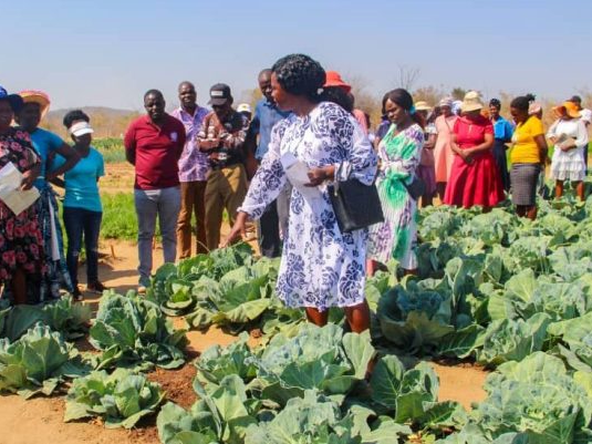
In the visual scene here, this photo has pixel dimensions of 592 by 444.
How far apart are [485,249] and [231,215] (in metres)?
2.63

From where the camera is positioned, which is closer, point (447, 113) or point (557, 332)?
point (557, 332)

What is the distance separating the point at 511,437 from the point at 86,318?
10.9ft

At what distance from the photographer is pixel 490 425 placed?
2.96m

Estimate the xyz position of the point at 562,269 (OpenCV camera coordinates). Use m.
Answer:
(1.96, 0.35, 5.21)

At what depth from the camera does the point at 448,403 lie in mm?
3294

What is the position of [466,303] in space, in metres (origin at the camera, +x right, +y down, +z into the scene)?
(1.13, 0.54, 4.66)

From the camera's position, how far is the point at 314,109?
11.7ft

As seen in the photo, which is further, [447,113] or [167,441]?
[447,113]

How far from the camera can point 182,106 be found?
734cm

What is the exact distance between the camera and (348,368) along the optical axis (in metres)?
3.29

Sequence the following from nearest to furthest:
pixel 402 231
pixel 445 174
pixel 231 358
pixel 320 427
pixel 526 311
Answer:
pixel 320 427 < pixel 231 358 < pixel 526 311 < pixel 402 231 < pixel 445 174

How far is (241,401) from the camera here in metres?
3.15

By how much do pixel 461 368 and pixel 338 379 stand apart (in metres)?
1.30

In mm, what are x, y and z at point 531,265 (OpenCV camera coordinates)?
(1901, 349, 5697)

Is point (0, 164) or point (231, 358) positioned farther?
point (0, 164)

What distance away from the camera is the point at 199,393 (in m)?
3.29

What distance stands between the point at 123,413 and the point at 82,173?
3.28 m

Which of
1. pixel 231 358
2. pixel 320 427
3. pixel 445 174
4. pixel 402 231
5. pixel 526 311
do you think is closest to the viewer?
pixel 320 427

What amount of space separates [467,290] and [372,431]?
196cm

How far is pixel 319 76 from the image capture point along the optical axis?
3550 mm

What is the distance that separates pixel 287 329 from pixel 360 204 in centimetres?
140

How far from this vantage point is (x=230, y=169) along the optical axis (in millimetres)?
7189
